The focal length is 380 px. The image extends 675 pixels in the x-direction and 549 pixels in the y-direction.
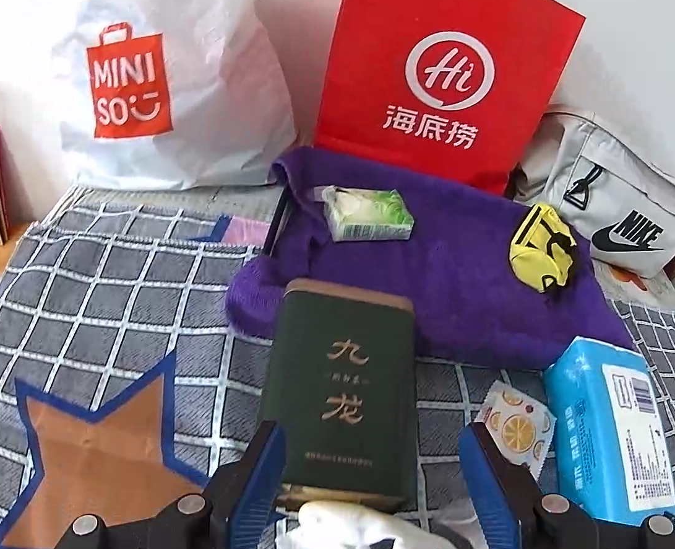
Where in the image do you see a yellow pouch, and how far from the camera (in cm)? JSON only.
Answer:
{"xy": [542, 252], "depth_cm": 34.5}

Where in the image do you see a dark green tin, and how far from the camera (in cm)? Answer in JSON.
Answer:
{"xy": [344, 385], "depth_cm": 18.0}

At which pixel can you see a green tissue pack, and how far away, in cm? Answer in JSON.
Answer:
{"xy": [369, 213], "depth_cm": 33.5}

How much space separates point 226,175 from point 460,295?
24.4cm

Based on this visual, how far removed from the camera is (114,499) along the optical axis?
0.537 ft

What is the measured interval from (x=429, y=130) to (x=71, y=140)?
0.368m

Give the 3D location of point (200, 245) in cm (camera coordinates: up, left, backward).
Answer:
(2.8, 11.8, -31.4)

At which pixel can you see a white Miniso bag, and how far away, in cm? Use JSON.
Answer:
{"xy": [162, 70], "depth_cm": 24.2}

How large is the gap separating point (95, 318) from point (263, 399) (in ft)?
0.552

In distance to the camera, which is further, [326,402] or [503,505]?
[326,402]

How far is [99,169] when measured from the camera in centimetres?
32.9

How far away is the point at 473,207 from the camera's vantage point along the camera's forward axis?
40.1cm

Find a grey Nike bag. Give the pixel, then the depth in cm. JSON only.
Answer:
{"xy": [614, 200], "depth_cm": 37.9}

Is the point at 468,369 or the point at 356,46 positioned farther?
the point at 356,46

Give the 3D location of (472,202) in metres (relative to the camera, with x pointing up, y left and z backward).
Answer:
(0.083, -0.147, -0.400)

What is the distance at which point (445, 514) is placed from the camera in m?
0.193

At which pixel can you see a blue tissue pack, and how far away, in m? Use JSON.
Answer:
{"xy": [612, 429], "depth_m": 0.190}

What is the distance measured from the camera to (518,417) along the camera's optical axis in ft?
0.783

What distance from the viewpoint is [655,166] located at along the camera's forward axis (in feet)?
1.190

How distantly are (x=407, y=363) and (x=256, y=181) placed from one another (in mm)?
254

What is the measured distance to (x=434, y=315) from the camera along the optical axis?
301 mm

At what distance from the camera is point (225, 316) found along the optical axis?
262mm

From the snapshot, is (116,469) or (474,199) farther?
(474,199)
